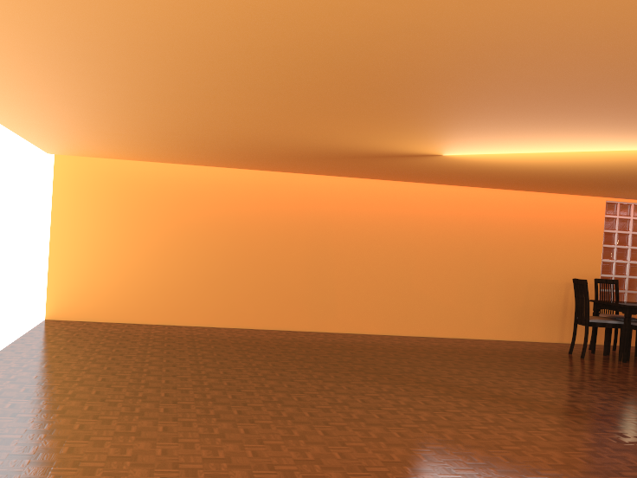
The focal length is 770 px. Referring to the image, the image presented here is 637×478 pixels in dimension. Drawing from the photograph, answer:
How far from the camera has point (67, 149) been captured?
704cm

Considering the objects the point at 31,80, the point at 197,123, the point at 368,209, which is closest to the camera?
the point at 31,80

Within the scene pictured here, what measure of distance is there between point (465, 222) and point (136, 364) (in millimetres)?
4542

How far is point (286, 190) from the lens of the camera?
8.51 meters

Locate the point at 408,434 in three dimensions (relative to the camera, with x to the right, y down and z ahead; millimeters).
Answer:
(492, 1063, 4175)

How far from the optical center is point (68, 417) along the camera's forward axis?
3.99 metres

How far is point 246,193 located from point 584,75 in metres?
5.73

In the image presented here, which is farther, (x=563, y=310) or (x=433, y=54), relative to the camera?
(x=563, y=310)

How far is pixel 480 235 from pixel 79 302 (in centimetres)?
456

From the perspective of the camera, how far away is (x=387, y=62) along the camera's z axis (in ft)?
9.71

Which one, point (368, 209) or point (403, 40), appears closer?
point (403, 40)

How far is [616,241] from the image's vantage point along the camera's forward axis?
9.27 metres

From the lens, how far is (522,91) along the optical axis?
3.34 m

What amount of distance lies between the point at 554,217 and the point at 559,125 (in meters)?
5.20

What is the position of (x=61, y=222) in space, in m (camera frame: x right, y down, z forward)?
(-2.73, -0.17, 8.06)

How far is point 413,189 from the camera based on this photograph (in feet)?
28.8

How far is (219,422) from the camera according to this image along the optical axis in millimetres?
4141

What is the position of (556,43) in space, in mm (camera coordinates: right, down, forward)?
(782, -640, 2564)

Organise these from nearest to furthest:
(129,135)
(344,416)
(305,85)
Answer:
(305,85) < (344,416) < (129,135)

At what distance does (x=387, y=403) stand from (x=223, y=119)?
208cm

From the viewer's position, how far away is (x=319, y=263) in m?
8.58

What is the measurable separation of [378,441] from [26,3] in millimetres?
2681

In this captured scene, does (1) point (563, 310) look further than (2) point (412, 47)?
Yes
